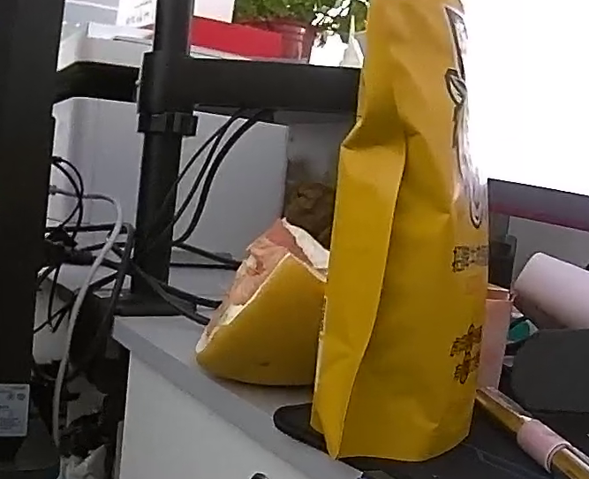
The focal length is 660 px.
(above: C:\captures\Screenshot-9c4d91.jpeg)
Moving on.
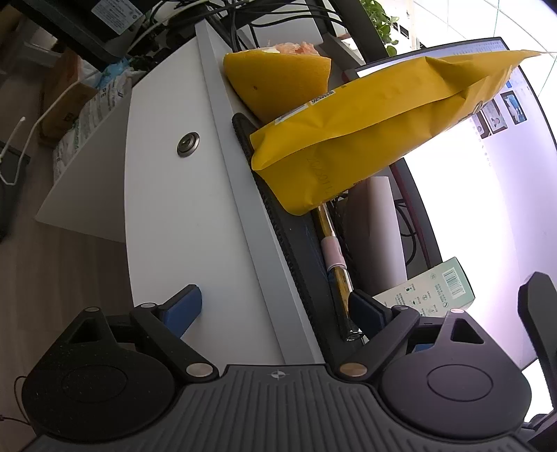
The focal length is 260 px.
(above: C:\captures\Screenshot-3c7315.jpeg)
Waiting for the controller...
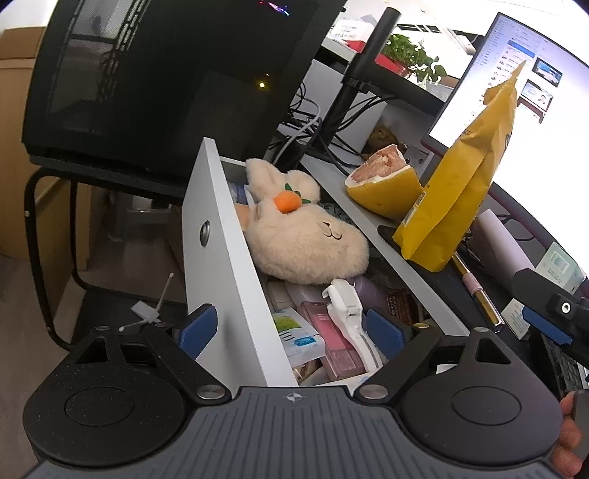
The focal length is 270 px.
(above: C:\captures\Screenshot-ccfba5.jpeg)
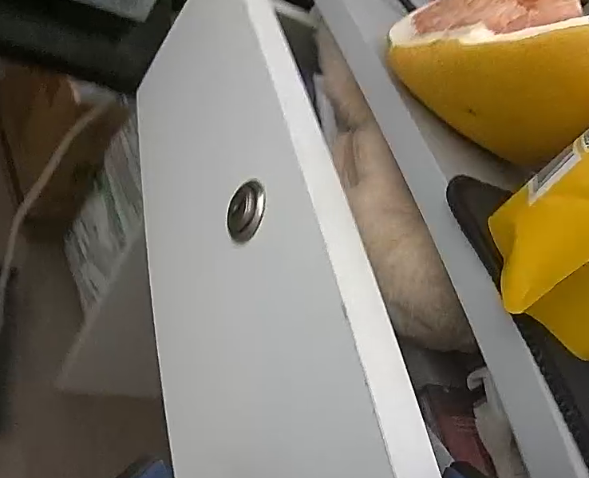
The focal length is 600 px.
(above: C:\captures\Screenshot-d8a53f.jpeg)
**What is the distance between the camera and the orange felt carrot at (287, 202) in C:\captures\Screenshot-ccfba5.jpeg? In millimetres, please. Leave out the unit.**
272

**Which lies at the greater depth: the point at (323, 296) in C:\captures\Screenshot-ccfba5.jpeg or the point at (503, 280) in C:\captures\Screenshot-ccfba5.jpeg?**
point at (503, 280) in C:\captures\Screenshot-ccfba5.jpeg

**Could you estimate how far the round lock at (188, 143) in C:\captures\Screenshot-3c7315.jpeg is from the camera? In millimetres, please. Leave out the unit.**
180

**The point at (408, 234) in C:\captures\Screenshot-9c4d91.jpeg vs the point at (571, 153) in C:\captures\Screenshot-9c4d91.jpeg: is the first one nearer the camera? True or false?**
True.

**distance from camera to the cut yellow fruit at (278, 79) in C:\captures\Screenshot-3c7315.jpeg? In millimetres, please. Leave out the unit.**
153

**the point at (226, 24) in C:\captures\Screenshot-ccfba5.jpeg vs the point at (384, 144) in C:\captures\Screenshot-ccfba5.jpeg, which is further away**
point at (384, 144) in C:\captures\Screenshot-ccfba5.jpeg

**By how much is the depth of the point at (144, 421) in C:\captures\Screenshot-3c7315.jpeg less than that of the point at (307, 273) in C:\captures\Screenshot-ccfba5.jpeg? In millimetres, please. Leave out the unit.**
202

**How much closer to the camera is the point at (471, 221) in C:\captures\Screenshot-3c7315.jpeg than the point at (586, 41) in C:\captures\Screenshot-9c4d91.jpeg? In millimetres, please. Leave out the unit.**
113

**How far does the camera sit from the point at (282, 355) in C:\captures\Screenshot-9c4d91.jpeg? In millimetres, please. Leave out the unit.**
311

